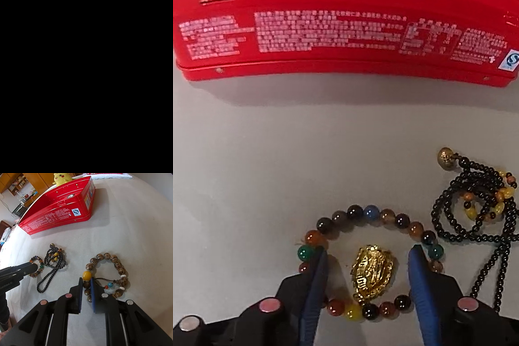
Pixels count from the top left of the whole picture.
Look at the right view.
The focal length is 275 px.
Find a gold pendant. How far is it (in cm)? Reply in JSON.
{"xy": [372, 277], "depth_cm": 12.0}
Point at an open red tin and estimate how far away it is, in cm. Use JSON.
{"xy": [359, 33], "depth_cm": 13.6}
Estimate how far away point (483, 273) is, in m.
0.13
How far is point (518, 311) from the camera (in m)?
0.13
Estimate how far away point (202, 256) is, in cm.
11.1
